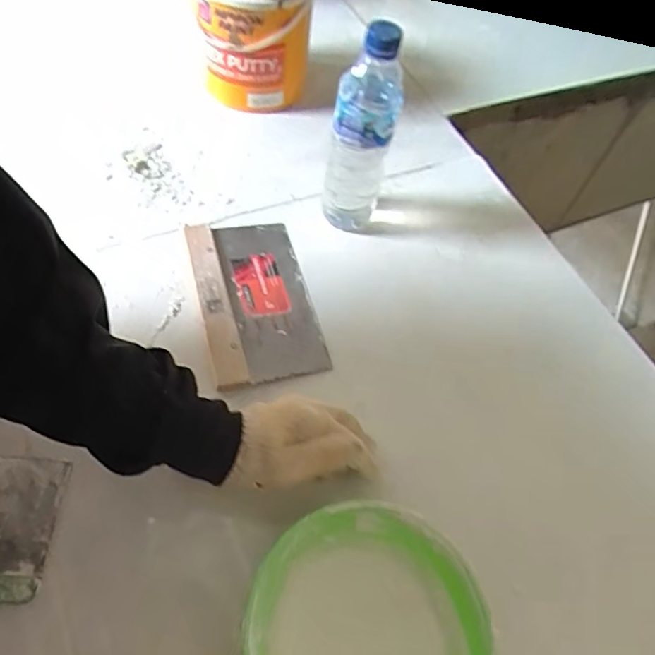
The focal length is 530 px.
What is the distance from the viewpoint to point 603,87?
32.26 inches

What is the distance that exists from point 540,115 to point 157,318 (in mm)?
647

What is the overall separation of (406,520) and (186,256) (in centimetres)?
34.6

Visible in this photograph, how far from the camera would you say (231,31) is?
2.138 ft

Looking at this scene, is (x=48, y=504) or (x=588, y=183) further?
(x=588, y=183)

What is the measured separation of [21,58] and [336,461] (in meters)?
1.11

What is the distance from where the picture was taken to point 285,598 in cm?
41.6

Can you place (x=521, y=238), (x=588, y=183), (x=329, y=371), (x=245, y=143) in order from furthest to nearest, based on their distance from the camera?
(x=588, y=183) → (x=245, y=143) → (x=521, y=238) → (x=329, y=371)

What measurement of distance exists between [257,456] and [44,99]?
962 millimetres

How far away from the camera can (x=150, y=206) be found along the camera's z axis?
62.6 centimetres

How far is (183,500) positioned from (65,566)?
0.10 metres

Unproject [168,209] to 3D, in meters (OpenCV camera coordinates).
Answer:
(-0.185, -0.137, 0.621)

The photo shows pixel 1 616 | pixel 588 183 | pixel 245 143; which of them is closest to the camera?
pixel 1 616

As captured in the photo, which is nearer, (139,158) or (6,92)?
(139,158)

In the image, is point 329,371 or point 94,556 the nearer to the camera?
point 94,556

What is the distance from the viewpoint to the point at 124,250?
59.1 centimetres

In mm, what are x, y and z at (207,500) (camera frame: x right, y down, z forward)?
(-104, 149, 461)

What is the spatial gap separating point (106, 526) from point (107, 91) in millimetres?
770

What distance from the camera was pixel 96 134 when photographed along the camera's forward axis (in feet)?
3.14

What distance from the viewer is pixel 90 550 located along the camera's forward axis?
0.43 m

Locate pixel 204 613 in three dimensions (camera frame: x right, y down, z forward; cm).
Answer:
(-9.6, 22.3, 41.7)

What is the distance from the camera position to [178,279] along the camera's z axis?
22.02 inches

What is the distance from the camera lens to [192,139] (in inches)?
31.71
